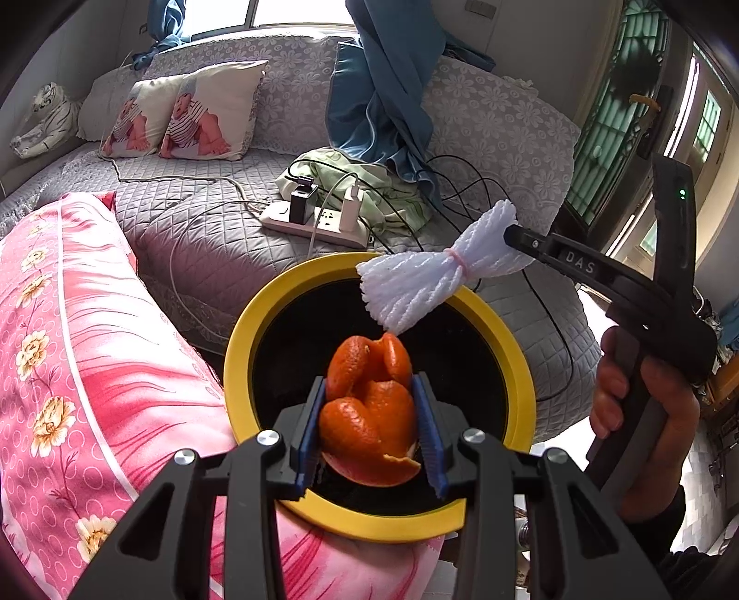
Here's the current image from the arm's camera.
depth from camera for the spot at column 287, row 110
74.1 centimeters
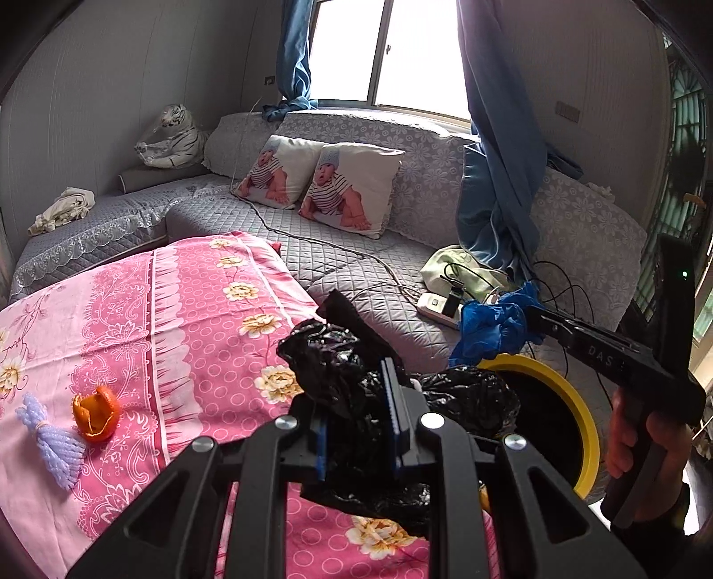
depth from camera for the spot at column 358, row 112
120.1 centimeters
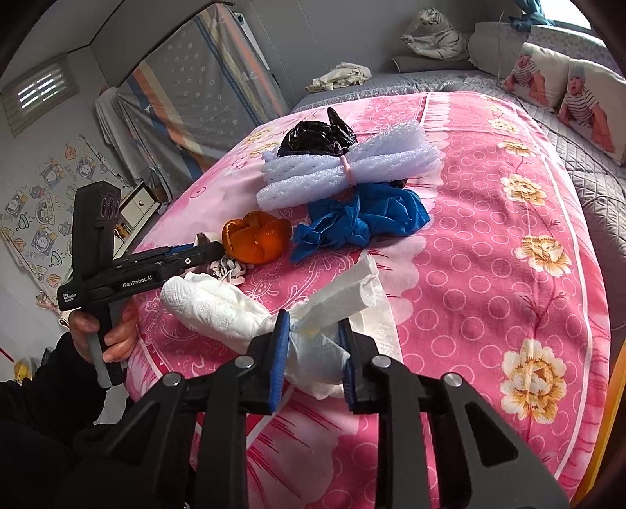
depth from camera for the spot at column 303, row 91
196.2 centimeters
